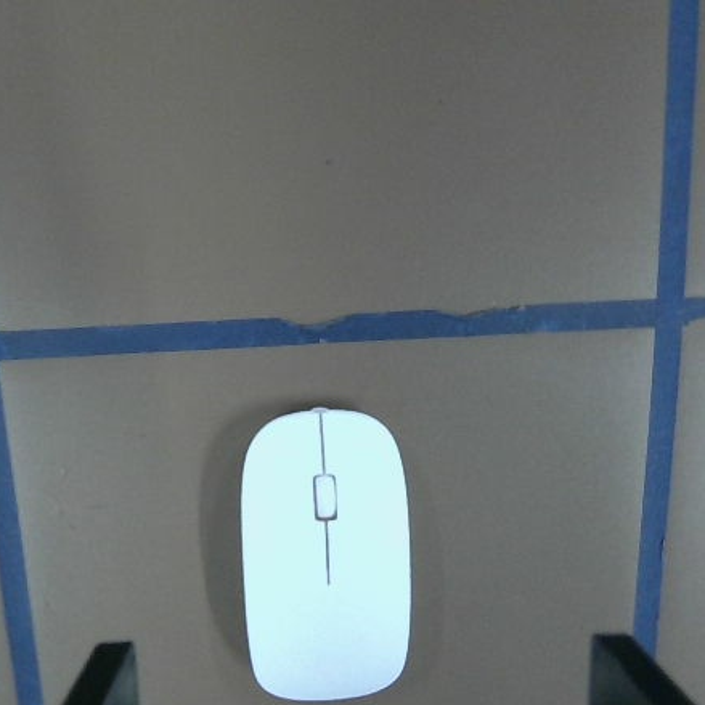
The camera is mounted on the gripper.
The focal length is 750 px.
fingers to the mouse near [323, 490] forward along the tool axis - 8.9 cm.
